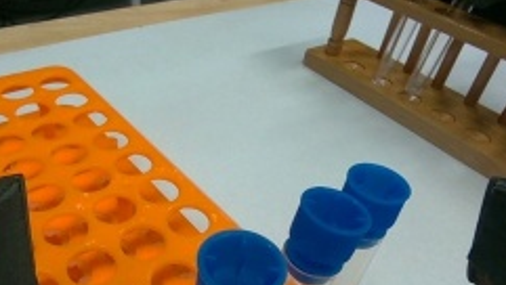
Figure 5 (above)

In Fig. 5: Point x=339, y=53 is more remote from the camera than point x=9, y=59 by 0.06 m.
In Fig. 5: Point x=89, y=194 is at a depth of 0.19 m.
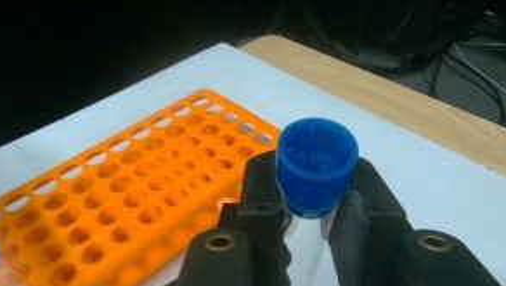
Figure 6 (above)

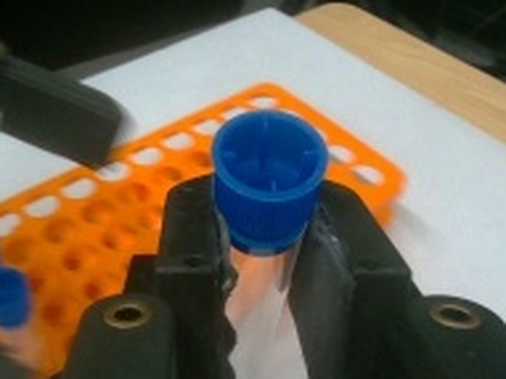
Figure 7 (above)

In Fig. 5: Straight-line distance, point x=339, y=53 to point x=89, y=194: 0.30 m.
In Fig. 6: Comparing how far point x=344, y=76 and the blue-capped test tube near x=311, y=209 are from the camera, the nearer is the blue-capped test tube near x=311, y=209.
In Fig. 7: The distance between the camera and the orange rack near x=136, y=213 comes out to 0.30 m.
